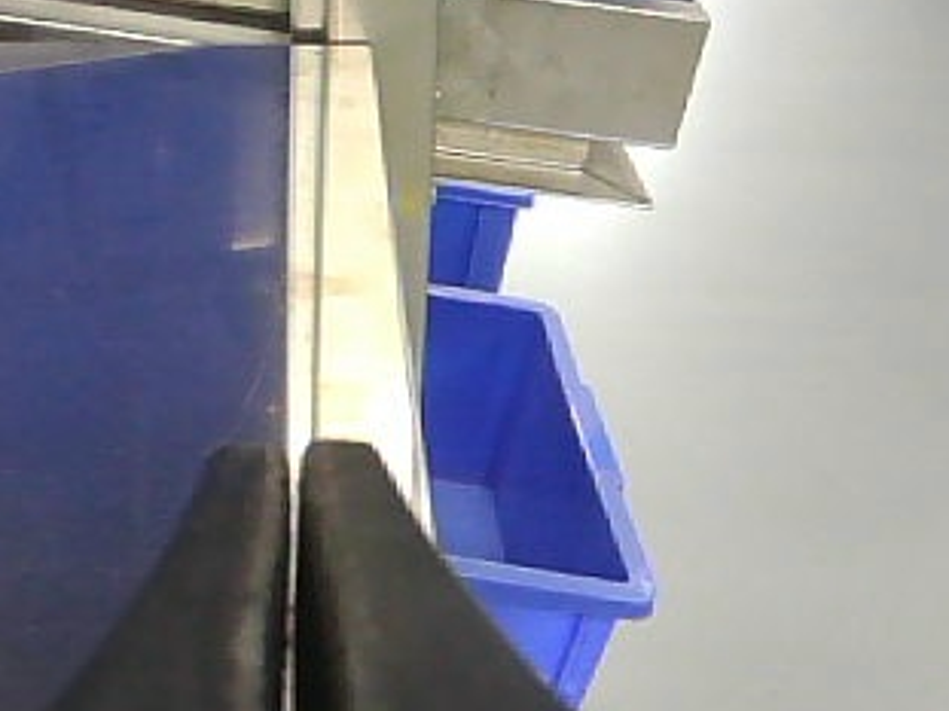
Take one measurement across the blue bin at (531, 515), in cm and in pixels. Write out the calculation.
Physical size ≈ 32.8 cm
Endpoints: (463, 292), (586, 691)
Size in the image = √((586 − 463)² + (691 − 292)²) = 418 px
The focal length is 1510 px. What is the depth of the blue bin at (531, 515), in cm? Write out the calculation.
Distance from the camera = focal length × physical size / size in the image = 1510 × 32.8 / 418 = 118.5 cm
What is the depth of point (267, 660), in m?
0.09
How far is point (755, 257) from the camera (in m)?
2.01
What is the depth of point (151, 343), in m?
0.42
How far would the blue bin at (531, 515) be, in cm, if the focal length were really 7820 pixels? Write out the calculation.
Distance from the camera = focal length × physical size / size in the image = 7820 × 32.8 / 418 = 613.6 cm
